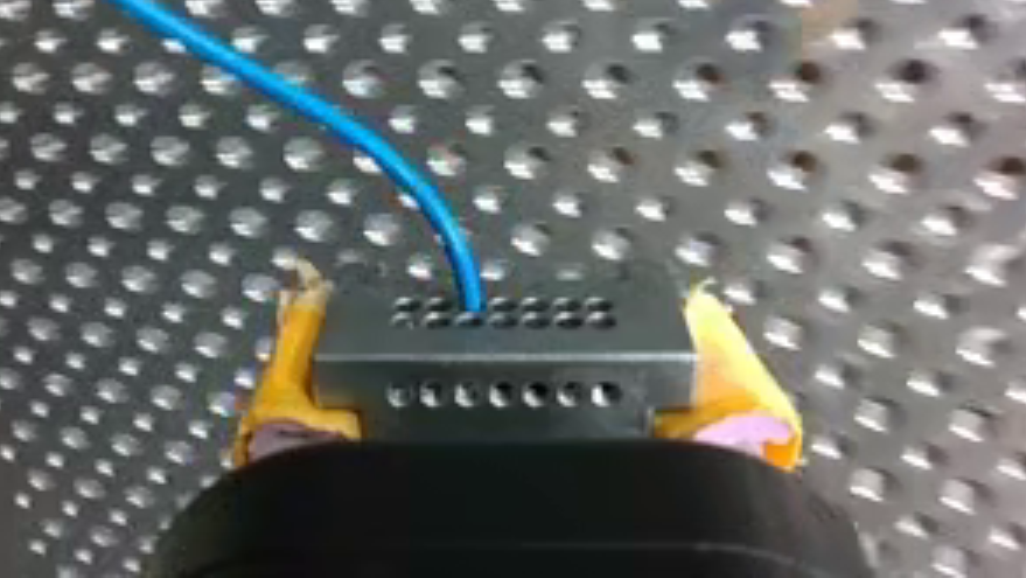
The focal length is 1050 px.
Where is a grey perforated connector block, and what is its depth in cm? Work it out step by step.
Position in the image: (555, 366)
Edge pixels: (316, 353), (695, 353)
Apparent size = 695 - 316 = 379 px
Actual size: about 4.0 cm
Distance = focal length * actual size / apparent size = 1050 * 4.0 / 379 = 11.1 cm
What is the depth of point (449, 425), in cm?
11.3
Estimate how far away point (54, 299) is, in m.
0.32
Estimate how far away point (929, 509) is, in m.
0.25
